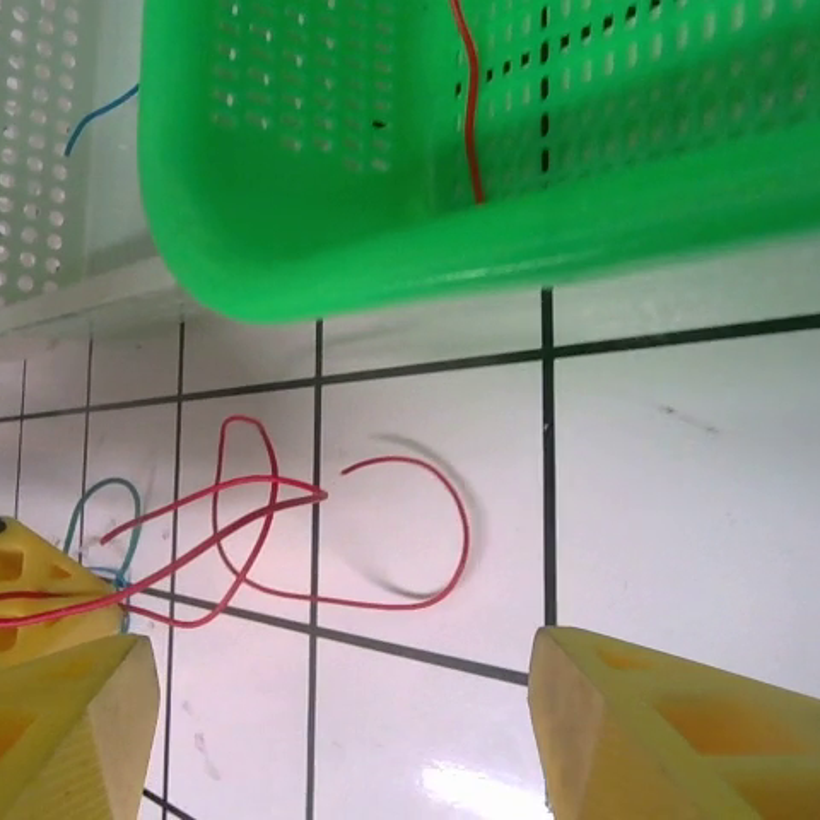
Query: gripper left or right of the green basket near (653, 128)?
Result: left
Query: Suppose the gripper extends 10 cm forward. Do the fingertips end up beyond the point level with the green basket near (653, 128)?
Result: no
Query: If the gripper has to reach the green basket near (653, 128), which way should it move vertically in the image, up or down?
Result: up
